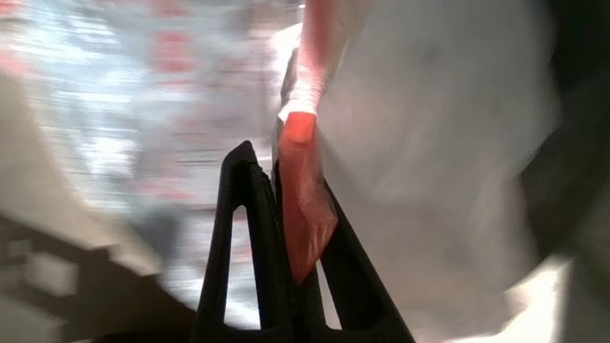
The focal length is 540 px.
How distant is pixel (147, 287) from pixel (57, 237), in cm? 15.3
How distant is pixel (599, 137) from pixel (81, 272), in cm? 65.1
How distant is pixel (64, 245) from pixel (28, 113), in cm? 20.1
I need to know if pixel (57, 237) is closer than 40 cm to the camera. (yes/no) no
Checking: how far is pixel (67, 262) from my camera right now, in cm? 74.3
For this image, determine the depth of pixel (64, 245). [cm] 72.9
